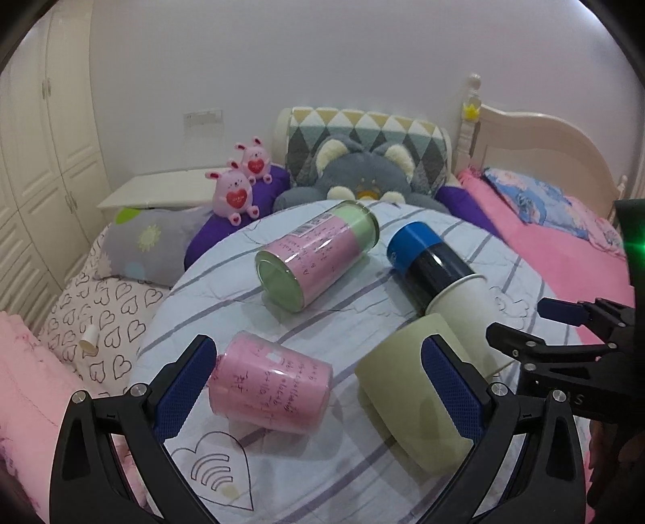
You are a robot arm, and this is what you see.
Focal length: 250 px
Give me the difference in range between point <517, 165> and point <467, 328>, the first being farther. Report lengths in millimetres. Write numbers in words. seven hundred thirty-five millimetres
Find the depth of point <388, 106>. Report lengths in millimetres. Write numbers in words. nine hundred six millimetres
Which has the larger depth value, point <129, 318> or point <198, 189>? point <198, 189>
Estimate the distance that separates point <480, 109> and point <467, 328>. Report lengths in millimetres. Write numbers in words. one thousand one hundred thirty-four millimetres
